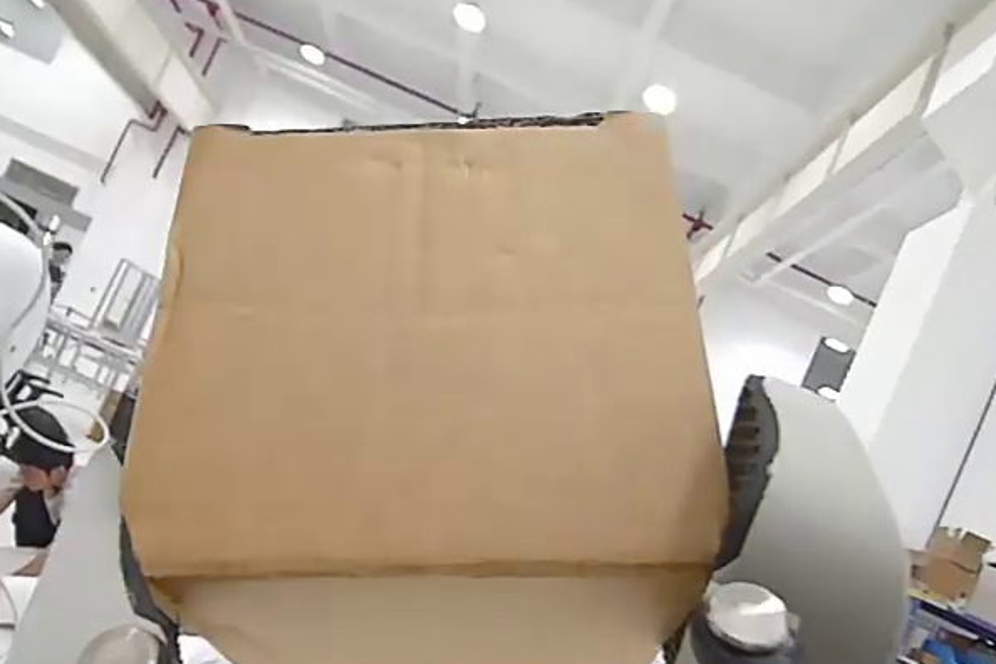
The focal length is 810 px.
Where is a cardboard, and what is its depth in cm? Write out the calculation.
Pixel: (426, 438)
Edge pixels: (140, 404), (710, 396)
Span in pixels = √((710 - 140)² + (404 - 396)²) = 570 px
Real span ≈ 7.5 cm
Depth = focal length × real span / span in pixels = 810 × 7.5 / 570 = 10.7 cm
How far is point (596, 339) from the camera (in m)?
0.109
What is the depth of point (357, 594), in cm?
10.1
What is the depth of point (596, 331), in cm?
11.0
